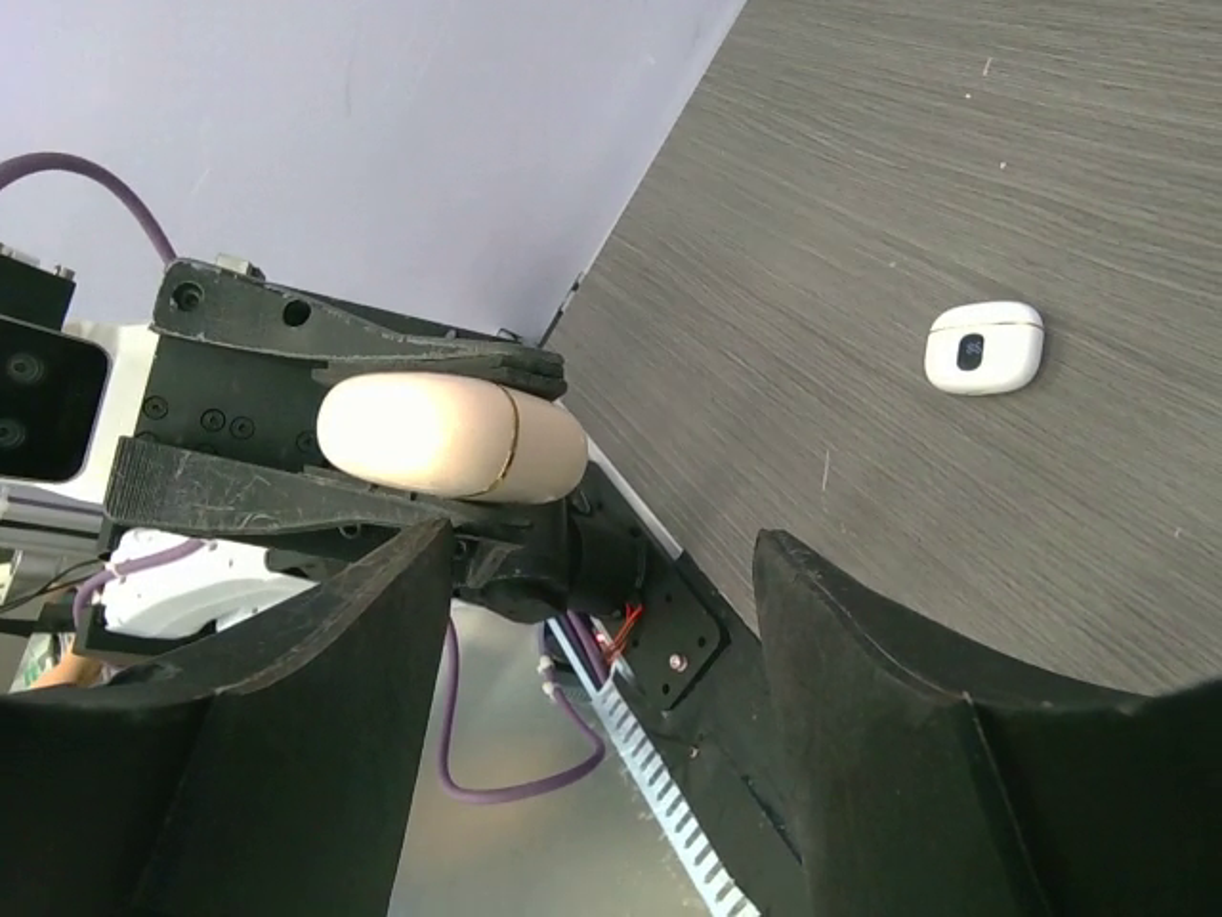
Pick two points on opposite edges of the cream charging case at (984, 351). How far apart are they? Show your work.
Actual size ≈ 4.4 cm
Opposite edges: (984, 302), (984, 394)
Size in pixels = 394 - 302 = 92 px
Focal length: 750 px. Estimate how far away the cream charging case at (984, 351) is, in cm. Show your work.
Depth = focal length * actual size / size in pixels = 750 * 4.4 / 92 = 35.9 cm
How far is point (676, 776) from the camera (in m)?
0.446
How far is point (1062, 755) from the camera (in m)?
0.048
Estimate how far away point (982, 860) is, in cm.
6.2
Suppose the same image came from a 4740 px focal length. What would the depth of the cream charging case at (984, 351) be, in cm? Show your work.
Depth = focal length * actual size / size in pixels = 4740 * 4.4 / 92 = 226.7 cm
